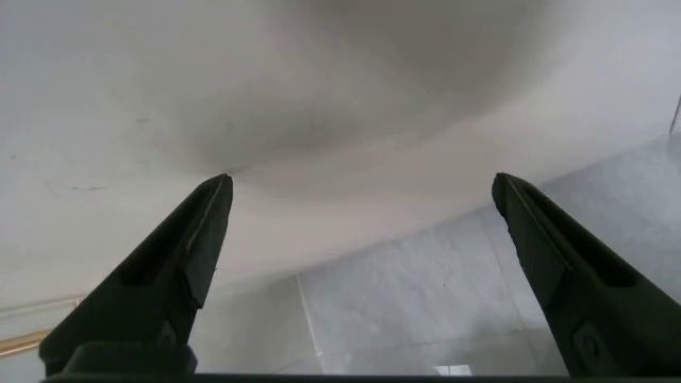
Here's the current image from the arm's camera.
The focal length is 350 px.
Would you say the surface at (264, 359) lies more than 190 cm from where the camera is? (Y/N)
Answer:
N
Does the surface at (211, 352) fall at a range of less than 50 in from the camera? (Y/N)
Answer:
Y
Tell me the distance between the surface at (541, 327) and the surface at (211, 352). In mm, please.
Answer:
about 668 mm
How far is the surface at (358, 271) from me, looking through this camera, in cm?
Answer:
about 89.6 cm
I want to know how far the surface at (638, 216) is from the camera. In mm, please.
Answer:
about 514 mm
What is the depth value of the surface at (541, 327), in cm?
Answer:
about 60.6 cm
